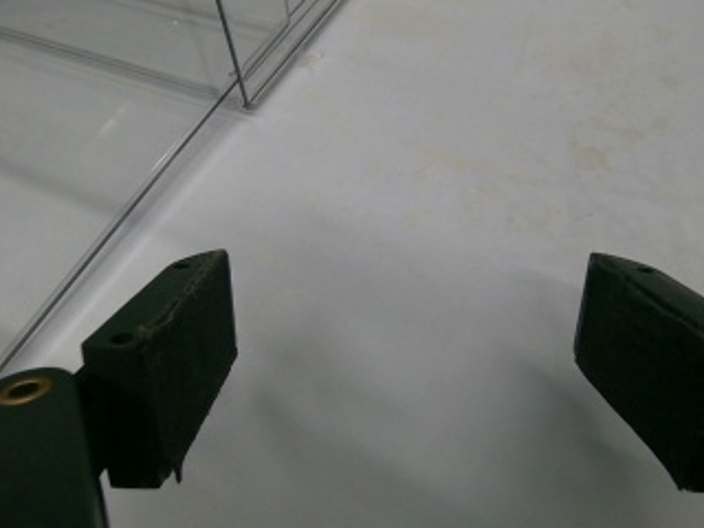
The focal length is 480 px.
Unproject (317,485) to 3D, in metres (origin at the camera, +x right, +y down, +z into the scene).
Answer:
(-0.007, 0.048, 0.103)

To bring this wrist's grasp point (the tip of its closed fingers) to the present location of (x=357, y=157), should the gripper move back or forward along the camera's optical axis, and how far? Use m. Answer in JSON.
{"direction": "forward", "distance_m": 0.040}

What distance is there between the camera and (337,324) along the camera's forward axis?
123 mm

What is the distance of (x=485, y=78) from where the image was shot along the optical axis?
0.17 m

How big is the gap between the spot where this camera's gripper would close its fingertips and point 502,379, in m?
0.03

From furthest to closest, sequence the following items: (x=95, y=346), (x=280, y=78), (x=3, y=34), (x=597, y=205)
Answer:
(x=3, y=34) → (x=280, y=78) → (x=597, y=205) → (x=95, y=346)

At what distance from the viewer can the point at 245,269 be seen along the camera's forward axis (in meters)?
0.13

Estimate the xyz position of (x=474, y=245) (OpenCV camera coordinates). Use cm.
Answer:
(3.4, -0.5, 13.3)

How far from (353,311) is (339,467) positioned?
0.04m

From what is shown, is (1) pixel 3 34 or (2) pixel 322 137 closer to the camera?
(2) pixel 322 137

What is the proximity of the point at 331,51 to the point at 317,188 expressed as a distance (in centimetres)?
6.6

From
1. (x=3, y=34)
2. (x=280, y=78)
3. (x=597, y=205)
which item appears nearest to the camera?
(x=597, y=205)

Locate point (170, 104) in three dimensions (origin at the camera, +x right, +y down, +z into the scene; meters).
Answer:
(-0.063, -0.056, 0.168)

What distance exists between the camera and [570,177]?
14.5cm

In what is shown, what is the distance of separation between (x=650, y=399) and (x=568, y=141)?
10.1 cm

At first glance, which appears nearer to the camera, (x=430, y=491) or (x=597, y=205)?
(x=430, y=491)

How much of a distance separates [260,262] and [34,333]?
2.37 inches

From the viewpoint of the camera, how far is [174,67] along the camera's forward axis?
179 millimetres

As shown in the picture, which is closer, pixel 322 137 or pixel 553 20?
pixel 322 137

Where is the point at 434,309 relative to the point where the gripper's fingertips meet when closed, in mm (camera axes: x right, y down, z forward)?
(9, 3, 12)

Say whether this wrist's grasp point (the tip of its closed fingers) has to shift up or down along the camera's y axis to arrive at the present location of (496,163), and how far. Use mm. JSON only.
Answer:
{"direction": "up", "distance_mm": 40}

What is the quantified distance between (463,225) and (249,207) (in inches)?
2.48

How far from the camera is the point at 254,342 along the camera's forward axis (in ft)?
0.40

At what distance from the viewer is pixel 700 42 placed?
0.18m

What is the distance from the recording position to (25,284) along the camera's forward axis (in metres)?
0.13

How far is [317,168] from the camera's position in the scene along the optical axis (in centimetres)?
15.0
